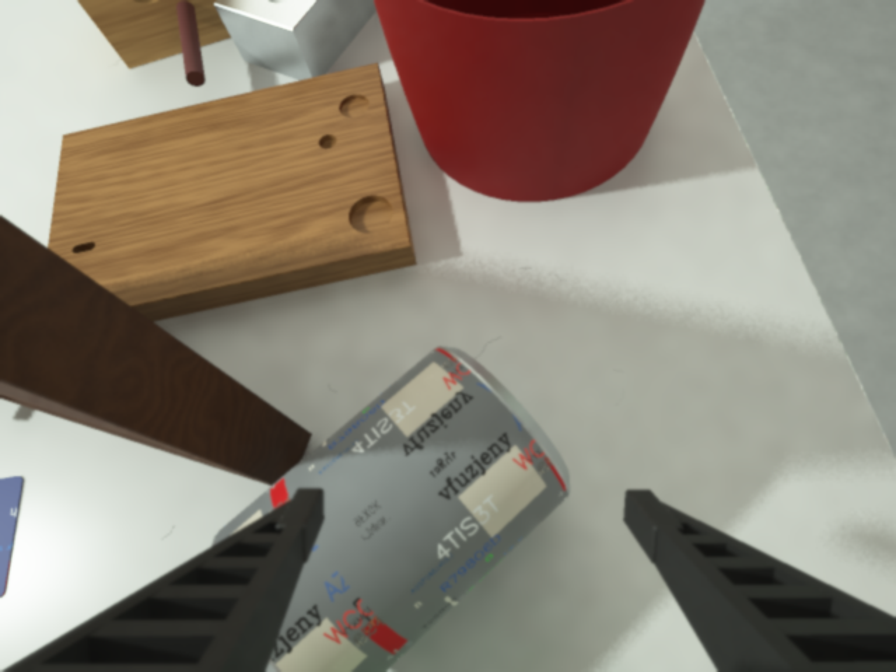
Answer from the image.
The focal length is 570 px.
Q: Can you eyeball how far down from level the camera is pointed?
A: ~66 degrees
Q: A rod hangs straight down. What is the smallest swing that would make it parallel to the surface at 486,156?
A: ~5 degrees
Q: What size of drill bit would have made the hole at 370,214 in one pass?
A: ~2.3 cm
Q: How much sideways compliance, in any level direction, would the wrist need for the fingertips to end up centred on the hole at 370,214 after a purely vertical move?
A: ~16.2 cm
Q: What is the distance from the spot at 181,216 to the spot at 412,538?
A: ~22.0 cm
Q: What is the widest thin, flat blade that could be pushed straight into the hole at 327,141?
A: ~1.0 cm
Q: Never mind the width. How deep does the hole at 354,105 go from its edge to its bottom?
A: ~0.3 cm
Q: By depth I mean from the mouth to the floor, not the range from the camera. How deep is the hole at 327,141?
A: ~0.4 cm
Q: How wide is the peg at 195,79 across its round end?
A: ~1.1 cm
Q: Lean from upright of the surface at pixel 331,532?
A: ~87 degrees
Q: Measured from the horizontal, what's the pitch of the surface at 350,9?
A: ~90 degrees
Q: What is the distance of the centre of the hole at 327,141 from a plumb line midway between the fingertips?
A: ~21.8 cm
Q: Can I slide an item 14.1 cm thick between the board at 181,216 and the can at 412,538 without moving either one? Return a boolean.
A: False
